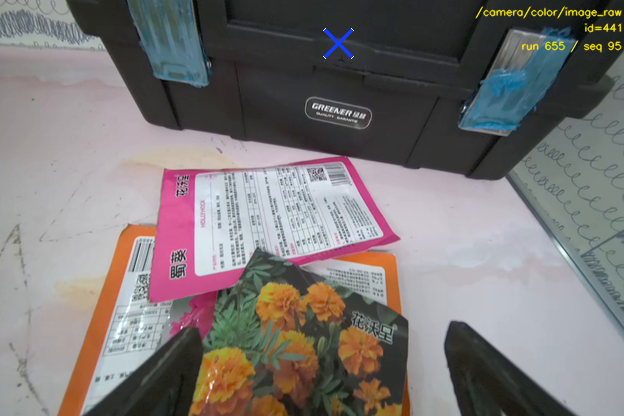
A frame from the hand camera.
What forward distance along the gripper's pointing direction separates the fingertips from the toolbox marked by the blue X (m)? 0.148 m
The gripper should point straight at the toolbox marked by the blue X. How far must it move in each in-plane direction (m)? Right by 0.011 m; up by 0.092 m
